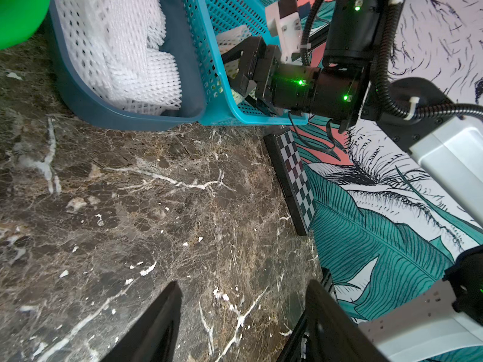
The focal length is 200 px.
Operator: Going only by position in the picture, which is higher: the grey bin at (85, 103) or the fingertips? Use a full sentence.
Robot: In the picture, the grey bin at (85, 103) appears higher than the fingertips.
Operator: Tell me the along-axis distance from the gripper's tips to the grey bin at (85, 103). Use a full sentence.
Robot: Ignoring sideways offset, the grey bin at (85, 103) is ahead of the fingertips along the gripper's axis by 5.1in.
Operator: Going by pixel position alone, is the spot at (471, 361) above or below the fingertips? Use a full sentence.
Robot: The spot at (471, 361) appears below the fingertips in the picture.
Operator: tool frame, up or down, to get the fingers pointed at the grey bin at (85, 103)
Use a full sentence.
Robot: In the tool frame, pointing straight at the grey bin at (85, 103) requires the gripper to move up.
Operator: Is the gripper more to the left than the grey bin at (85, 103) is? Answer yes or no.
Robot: No
